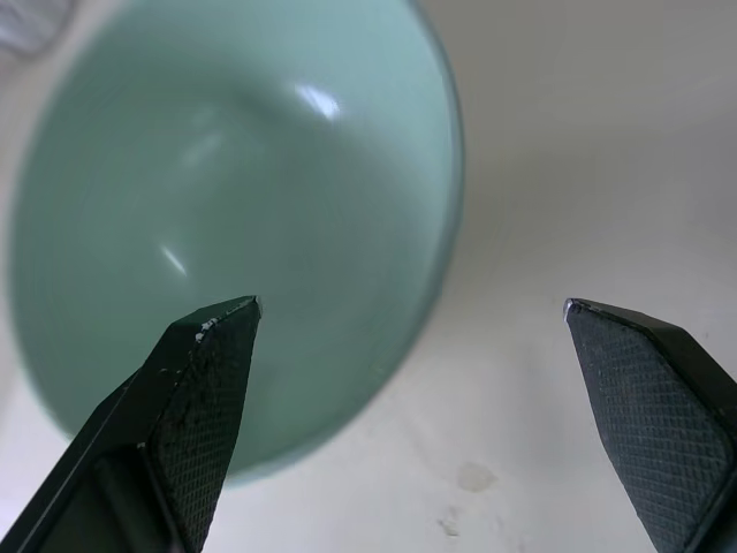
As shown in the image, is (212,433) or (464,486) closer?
(212,433)

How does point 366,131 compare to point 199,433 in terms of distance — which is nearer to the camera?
point 199,433

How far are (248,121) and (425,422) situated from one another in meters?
0.11

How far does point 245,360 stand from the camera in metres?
0.09

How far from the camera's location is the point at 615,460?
8.0 cm

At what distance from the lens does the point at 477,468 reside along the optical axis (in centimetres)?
11.9

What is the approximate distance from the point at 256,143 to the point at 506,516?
0.429ft

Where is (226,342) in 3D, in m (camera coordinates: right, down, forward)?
(-0.025, 0.011, 0.080)

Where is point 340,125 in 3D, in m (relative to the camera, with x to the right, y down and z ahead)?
(-0.008, -0.046, 0.136)

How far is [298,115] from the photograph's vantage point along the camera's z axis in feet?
0.47

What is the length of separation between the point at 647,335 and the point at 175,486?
0.07m

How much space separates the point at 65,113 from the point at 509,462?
0.510 ft

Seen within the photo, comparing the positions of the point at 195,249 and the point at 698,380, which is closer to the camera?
the point at 698,380

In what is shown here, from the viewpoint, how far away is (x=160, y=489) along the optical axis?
5.9 centimetres

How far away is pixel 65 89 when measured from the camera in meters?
0.13

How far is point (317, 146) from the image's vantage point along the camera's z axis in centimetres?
14.1

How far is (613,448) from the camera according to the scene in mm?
81

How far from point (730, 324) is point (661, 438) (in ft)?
0.18

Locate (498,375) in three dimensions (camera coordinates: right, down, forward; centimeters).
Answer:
(3.3, 2.4, 11.3)

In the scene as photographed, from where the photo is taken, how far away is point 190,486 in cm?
6.5

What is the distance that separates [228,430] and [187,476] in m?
0.02
